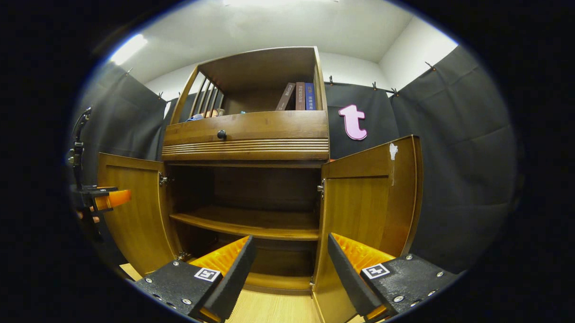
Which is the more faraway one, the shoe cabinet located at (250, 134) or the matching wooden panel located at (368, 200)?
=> the shoe cabinet
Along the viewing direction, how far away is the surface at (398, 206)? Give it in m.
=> 0.092 metres
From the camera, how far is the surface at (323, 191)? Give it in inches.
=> 11.9 inches
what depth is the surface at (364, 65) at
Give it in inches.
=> 54.8 inches
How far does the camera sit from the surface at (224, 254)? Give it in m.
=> 0.092 metres
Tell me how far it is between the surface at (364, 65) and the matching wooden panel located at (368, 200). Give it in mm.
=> 2123 millimetres
